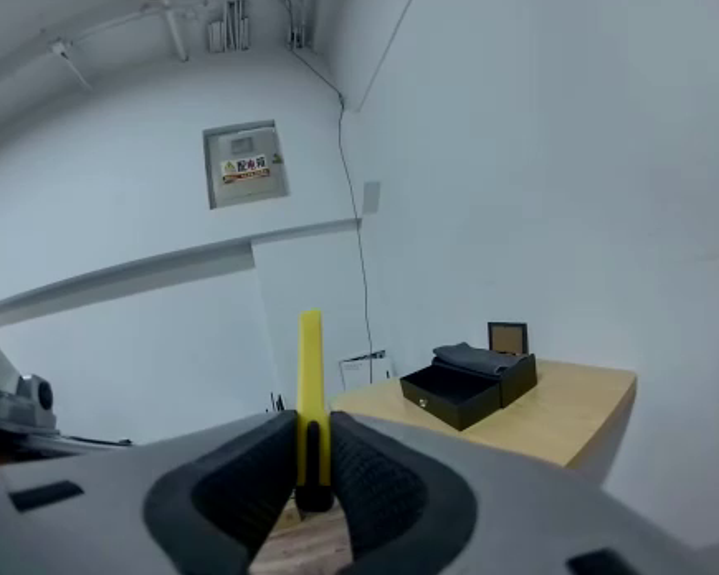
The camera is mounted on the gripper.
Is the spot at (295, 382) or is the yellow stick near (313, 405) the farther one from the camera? the spot at (295, 382)
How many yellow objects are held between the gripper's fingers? Just one
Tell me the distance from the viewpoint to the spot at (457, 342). 1044 mm
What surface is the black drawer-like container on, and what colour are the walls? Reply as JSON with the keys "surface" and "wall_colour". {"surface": "light wooden tabletop", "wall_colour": "white"}
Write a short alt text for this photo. A gripper holds up a yellow object in a white-walled room, with an open black box on a wooden table nearby.
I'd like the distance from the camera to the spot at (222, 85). 1255 mm
